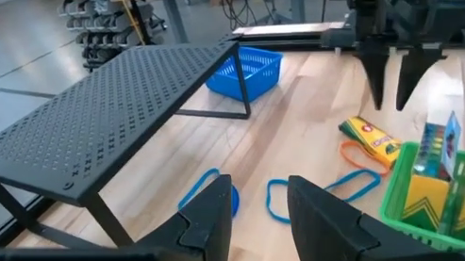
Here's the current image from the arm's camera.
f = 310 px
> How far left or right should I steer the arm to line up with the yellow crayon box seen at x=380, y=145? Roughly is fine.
Right: 0.18 meters
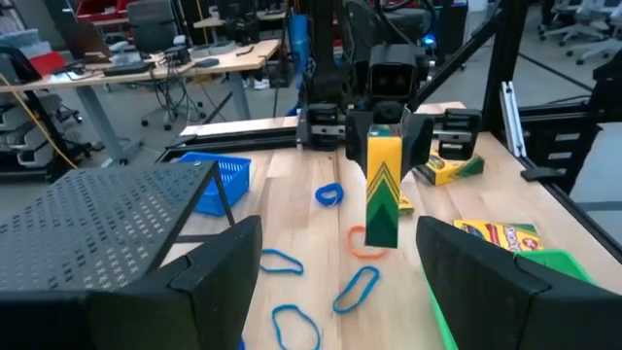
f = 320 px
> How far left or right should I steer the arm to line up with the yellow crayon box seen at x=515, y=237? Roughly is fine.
Right: 0.24 meters
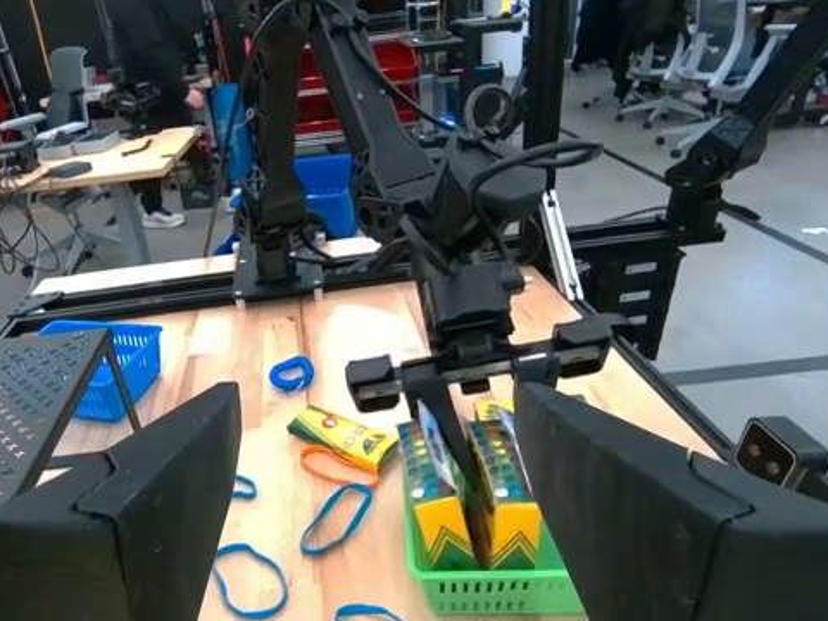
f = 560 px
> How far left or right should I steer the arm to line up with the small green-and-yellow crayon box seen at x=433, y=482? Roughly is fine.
Right: 0.05 meters
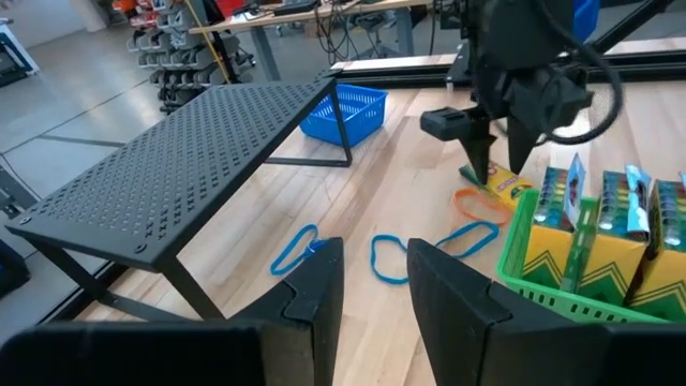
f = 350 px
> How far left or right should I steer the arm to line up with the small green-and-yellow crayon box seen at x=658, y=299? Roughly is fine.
Right: 0.19 meters
